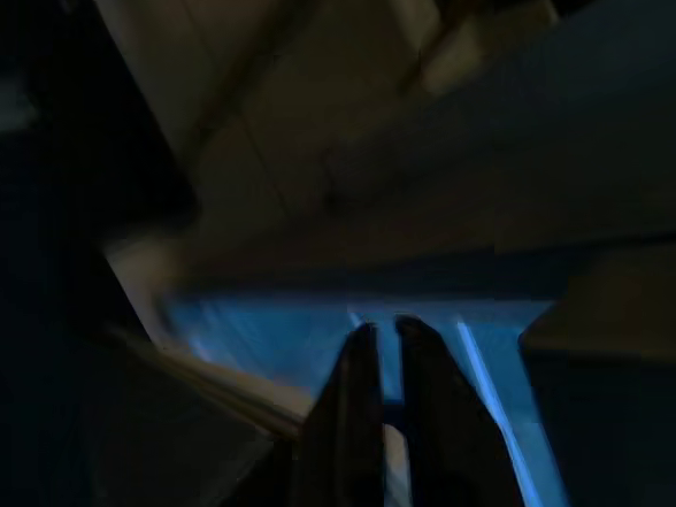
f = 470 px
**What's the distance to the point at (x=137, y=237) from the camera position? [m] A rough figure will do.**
0.89

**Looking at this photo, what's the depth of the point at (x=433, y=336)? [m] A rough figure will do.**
0.09

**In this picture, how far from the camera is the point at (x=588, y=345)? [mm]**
85

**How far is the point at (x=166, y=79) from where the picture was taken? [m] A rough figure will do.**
0.96

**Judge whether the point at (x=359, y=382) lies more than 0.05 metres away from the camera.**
Yes.

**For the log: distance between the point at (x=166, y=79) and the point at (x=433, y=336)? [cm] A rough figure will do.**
101

